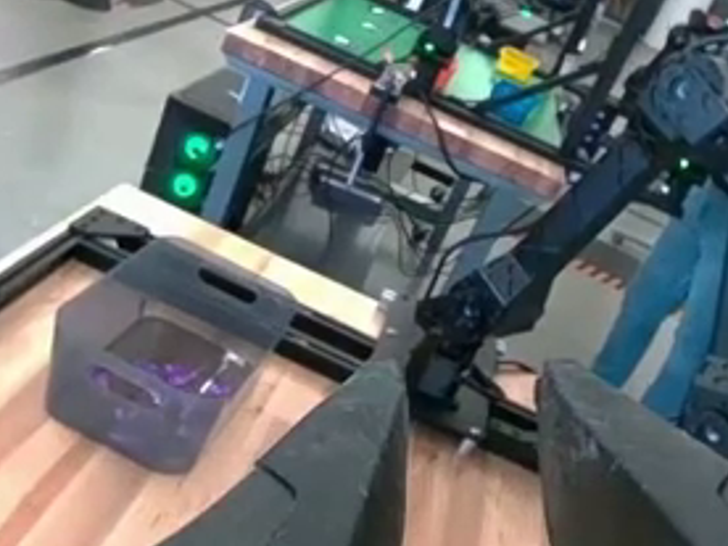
Tell me which of the spot at pixel <473, 375> and the spot at pixel <59, 418> is more distant from the lens.

The spot at pixel <473, 375>

ok so the spot at pixel <713, 180> and the spot at pixel <404, 67>, which one is further away from the camera in this shot

The spot at pixel <404, 67>

Say whether the spot at pixel <88, 80> is located less than 1.7 metres from the camera that shot this. (yes/no)

No

